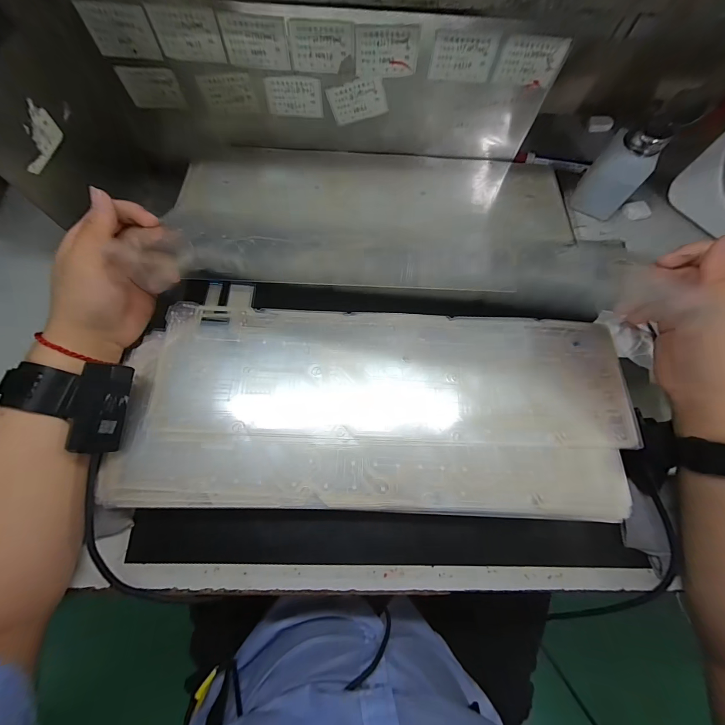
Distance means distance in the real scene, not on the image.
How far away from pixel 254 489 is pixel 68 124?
15.32 inches

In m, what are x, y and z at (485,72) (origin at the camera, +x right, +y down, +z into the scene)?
(0.122, -0.287, 0.321)

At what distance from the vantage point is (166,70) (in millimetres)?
332

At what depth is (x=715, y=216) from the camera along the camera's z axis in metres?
0.403

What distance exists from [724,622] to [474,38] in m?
0.541

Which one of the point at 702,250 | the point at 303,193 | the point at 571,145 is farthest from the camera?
the point at 571,145

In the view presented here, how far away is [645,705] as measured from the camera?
371 millimetres

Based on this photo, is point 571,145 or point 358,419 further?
point 571,145

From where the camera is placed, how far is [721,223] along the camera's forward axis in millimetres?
400

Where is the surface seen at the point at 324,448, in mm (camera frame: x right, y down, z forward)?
(-33, 73, 276)

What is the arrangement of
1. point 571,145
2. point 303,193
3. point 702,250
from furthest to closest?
point 571,145
point 303,193
point 702,250

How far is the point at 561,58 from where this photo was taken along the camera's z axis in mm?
307

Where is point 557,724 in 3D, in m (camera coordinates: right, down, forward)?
(0.276, 0.512, 0.458)

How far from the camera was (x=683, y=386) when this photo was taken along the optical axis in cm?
26.8

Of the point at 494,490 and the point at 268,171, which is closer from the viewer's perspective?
the point at 494,490

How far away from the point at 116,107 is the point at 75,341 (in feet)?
0.943

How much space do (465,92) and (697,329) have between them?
0.312 meters

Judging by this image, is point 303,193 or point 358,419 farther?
point 303,193

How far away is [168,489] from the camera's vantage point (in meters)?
0.262

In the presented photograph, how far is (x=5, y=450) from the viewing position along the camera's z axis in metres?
0.238

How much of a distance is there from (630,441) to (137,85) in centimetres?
60.3

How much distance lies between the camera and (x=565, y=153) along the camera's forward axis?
1.506ft

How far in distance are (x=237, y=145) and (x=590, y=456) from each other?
20.49 inches
